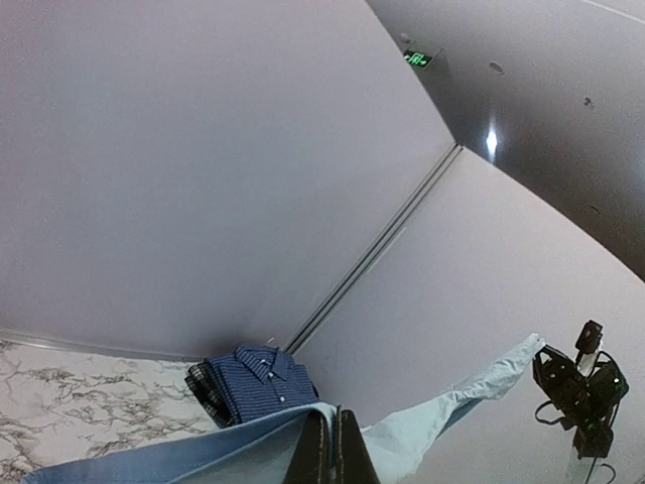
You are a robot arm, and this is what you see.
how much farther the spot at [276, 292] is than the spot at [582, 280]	236 millimeters.
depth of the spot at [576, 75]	1498 millimeters.
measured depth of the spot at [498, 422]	730 millimeters.
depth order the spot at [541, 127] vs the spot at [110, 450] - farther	The spot at [541, 127].
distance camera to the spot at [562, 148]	2073 millimeters.
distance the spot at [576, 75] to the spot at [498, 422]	1997 millimeters.
